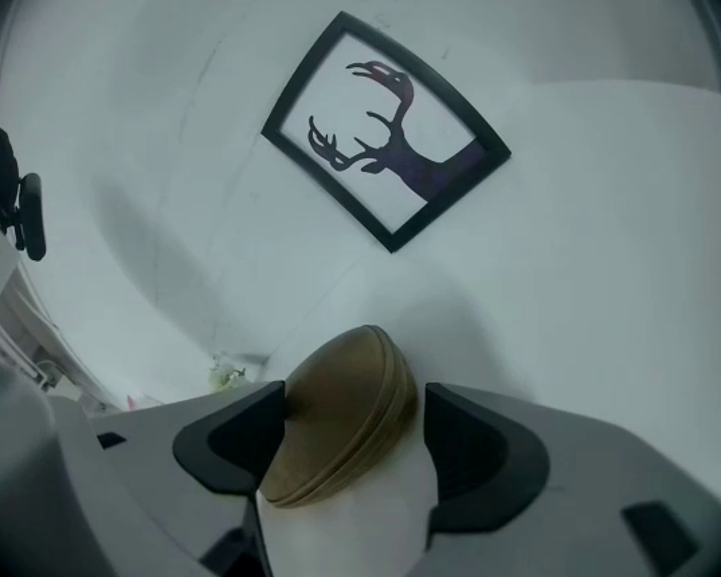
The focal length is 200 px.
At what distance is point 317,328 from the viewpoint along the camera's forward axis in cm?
30.6

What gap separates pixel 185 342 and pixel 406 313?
57.6 centimetres

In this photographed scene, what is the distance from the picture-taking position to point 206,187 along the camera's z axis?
21.6 centimetres

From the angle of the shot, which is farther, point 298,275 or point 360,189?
point 298,275

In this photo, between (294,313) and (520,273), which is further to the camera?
(294,313)

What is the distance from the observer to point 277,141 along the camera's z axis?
0.592 ft

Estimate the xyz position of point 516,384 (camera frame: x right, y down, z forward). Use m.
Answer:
(0.073, 0.045, 0.077)

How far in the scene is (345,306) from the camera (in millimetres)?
264

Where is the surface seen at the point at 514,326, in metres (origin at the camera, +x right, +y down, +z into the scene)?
(0.080, 0.020, 0.090)

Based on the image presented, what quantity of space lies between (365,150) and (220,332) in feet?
1.483

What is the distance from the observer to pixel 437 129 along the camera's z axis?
0.472ft

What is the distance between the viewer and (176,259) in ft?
0.919

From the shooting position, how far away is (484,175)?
15.1 cm

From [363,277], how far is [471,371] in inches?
7.18

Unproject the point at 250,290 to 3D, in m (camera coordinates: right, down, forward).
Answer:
(-0.191, 0.004, 0.329)

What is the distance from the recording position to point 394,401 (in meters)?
0.064

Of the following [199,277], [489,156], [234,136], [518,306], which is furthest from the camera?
[199,277]

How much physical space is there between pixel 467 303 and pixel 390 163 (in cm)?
14.4

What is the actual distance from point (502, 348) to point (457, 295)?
0.159ft

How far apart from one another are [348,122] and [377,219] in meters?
0.100

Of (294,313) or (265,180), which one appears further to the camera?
(294,313)

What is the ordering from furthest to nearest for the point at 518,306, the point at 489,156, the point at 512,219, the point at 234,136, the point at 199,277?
the point at 199,277, the point at 234,136, the point at 489,156, the point at 512,219, the point at 518,306

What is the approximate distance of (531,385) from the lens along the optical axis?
71 millimetres
